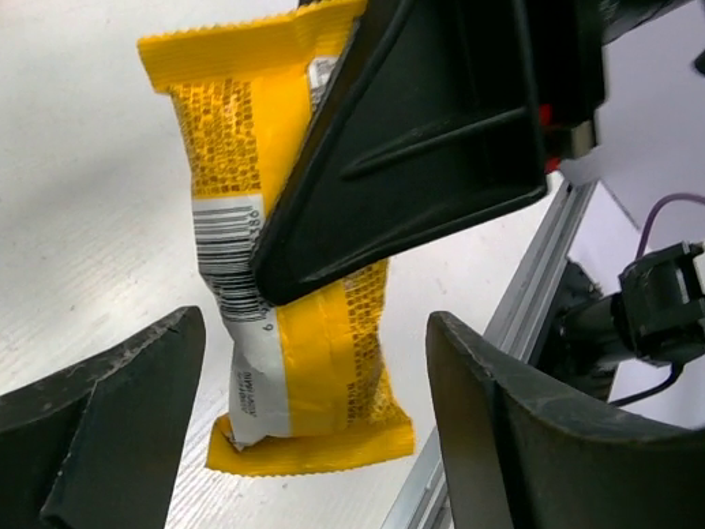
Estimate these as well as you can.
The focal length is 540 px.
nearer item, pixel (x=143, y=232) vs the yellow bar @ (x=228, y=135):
The yellow bar @ (x=228, y=135)
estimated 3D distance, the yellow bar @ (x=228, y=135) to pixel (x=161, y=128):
0.255 meters
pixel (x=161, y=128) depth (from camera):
0.351 meters
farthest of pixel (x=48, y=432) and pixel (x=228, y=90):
Pixel (x=228, y=90)
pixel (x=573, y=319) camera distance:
0.518 meters
